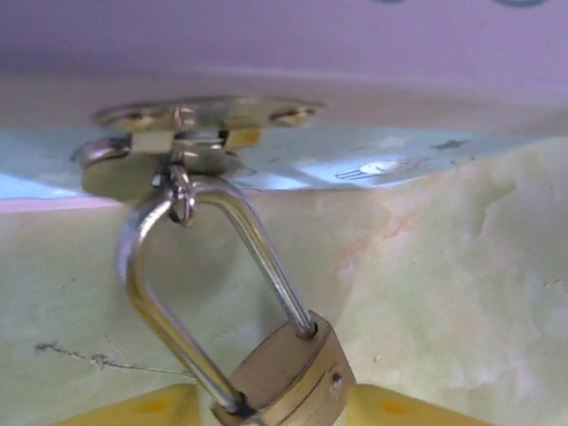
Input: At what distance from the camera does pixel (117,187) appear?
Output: roughly 62 mm
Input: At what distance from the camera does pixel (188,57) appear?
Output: roughly 34 mm
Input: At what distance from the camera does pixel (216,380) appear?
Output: roughly 80 mm
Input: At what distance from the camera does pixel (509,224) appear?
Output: roughly 159 mm
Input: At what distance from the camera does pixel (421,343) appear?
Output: roughly 134 mm
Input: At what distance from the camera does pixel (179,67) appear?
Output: roughly 34 mm
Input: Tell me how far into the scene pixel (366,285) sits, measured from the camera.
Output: roughly 128 mm
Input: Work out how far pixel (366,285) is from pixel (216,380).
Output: roughly 60 mm
